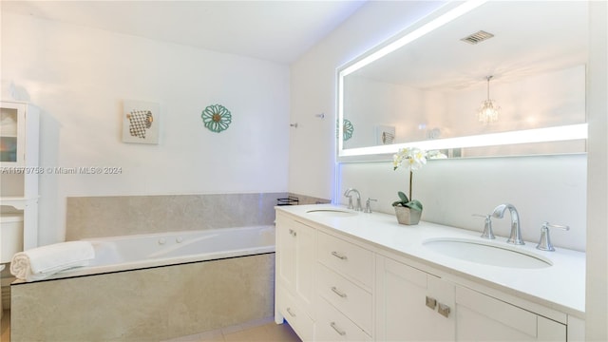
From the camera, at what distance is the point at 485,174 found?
126 cm

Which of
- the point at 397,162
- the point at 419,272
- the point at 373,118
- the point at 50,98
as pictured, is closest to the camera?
the point at 419,272

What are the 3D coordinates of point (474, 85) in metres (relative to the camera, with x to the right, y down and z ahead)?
(0.84, -0.42, 1.31)

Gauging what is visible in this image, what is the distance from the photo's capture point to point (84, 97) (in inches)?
98.5

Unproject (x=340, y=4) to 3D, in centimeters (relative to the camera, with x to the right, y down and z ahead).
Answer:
(28, -129, 205)

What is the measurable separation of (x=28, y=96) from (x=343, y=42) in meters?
2.82

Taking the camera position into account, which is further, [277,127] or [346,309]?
[277,127]

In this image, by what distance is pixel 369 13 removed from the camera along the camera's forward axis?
6.57 feet

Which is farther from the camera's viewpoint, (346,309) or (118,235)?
(118,235)

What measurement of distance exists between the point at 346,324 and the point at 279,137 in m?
2.41

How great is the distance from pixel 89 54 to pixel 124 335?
2480 mm

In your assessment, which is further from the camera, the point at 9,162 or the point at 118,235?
the point at 118,235

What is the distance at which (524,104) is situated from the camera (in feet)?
3.64

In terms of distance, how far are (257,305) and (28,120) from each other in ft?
7.96

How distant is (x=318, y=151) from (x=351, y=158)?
0.57m

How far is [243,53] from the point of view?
9.95 ft

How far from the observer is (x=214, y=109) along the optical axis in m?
2.98

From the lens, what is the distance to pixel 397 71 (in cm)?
177

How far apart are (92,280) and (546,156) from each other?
8.60 feet

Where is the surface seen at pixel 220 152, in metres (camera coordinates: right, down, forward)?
(-0.95, -0.21, 3.03)

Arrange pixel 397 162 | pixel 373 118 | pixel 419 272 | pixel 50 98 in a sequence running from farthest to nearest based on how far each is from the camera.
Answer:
pixel 50 98
pixel 373 118
pixel 397 162
pixel 419 272

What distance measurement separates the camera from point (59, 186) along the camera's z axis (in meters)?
2.43

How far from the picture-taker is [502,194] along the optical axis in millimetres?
1191
